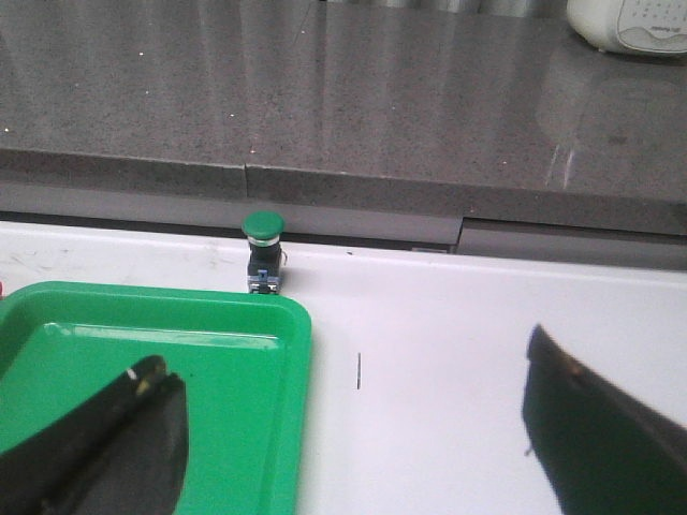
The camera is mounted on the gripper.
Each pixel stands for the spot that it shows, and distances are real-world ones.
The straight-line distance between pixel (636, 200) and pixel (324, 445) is 379mm.
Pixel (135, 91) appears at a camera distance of 634mm.
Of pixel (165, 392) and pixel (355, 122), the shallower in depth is pixel (165, 392).
